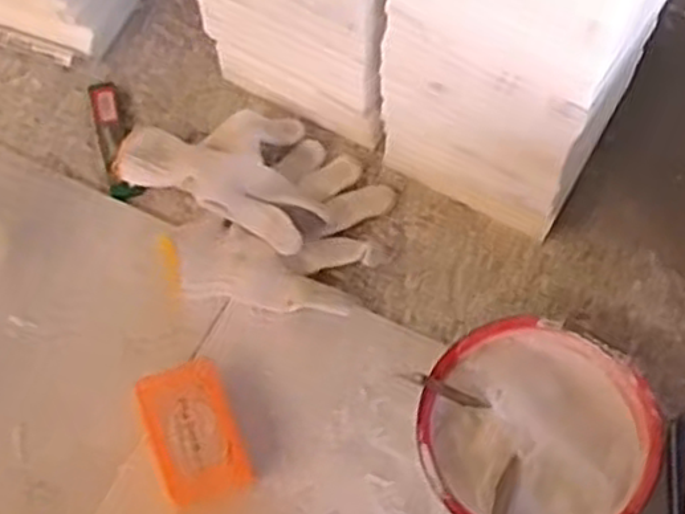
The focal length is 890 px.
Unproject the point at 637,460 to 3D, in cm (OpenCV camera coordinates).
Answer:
(20.5, 14.1, 59.3)

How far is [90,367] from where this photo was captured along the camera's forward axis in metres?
0.686

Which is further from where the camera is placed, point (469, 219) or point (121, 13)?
point (121, 13)

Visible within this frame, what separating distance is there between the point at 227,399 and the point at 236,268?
0.357ft

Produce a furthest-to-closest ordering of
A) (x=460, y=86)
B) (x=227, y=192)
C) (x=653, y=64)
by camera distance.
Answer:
(x=653, y=64) > (x=227, y=192) > (x=460, y=86)

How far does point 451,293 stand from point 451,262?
29 millimetres

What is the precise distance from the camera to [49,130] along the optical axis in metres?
0.813

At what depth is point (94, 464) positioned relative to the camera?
65.3 centimetres

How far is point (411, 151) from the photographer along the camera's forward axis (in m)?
0.739

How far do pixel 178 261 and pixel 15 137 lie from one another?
0.215m

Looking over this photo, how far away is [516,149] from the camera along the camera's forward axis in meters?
0.642

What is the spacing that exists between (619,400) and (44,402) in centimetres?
42.4

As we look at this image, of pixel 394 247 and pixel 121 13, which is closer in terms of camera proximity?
pixel 394 247

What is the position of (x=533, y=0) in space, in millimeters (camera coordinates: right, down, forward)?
(111, -147, 524)

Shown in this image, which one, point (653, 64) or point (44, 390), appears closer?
point (44, 390)

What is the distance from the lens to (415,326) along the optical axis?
70.2 cm

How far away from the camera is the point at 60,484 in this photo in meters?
0.652

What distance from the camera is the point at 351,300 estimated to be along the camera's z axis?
0.714 meters

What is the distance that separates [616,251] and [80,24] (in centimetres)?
49.6

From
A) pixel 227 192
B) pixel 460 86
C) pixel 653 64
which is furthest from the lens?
pixel 653 64

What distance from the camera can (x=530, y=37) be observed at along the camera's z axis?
0.553 meters

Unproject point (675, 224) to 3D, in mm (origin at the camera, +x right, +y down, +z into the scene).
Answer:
(282, -27, 740)

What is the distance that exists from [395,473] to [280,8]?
0.357m
